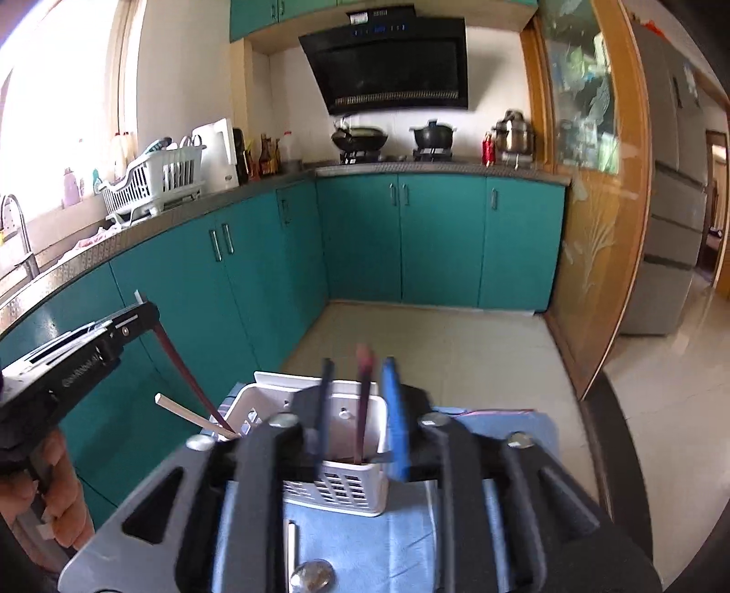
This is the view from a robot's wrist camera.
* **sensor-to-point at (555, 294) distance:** 1.3 meters
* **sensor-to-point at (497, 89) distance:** 1.3 meters
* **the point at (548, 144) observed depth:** 1.2 meters
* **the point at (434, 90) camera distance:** 1.3 meters
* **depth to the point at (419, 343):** 1.3 meters
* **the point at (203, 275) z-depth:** 0.7 meters
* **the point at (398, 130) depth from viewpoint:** 1.6 meters
